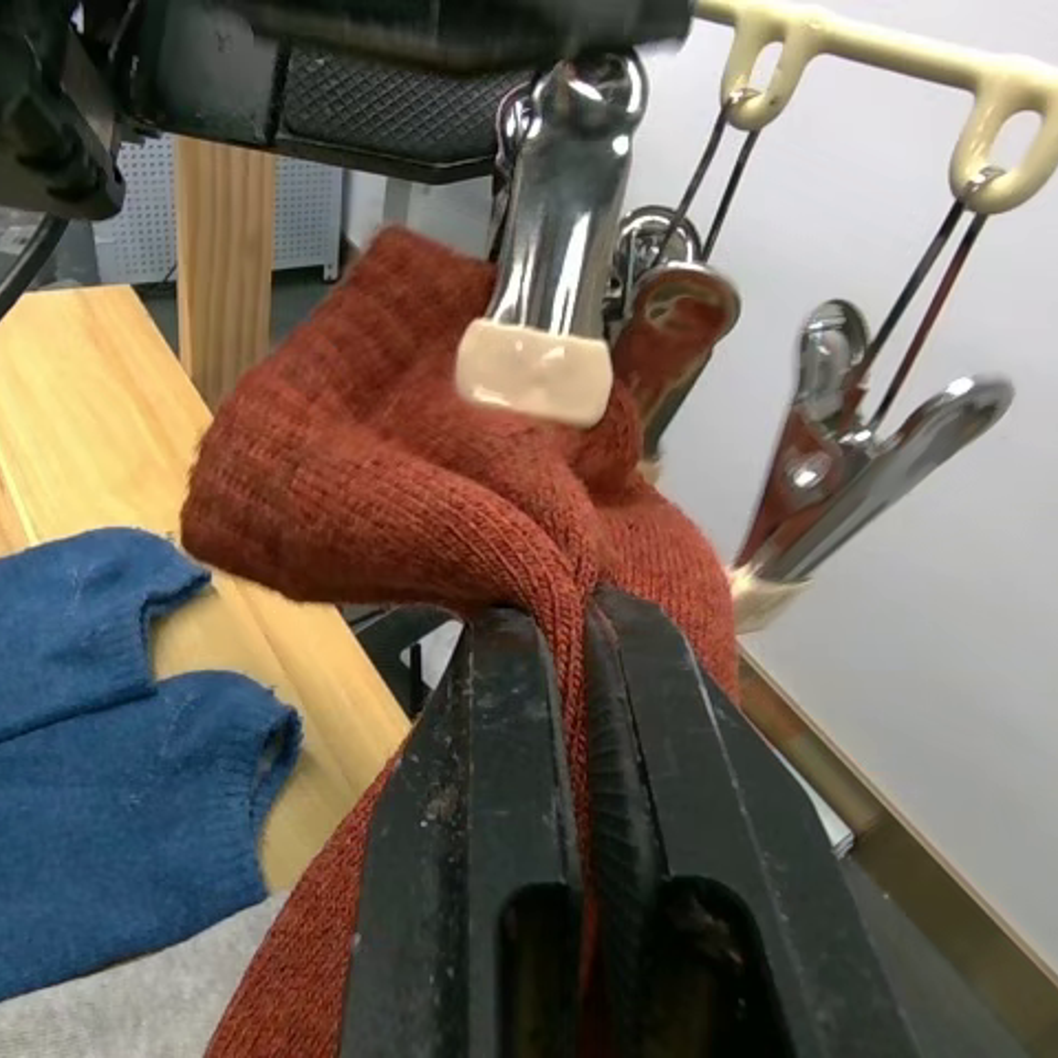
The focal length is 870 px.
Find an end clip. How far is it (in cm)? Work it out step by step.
Location: (549, 208)
Endpoints: (526, 416), (586, 59)
Span in pixels = √((586 - 526)² + (416 - 59)²) = 362 px
Physical span ≈ 4.4 cm
Distance = focal length · physical span / span in pixels = 870 · 4.4 / 362 = 10.6 cm
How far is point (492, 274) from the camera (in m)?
0.119
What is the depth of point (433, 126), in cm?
12.3
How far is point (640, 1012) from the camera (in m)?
0.062
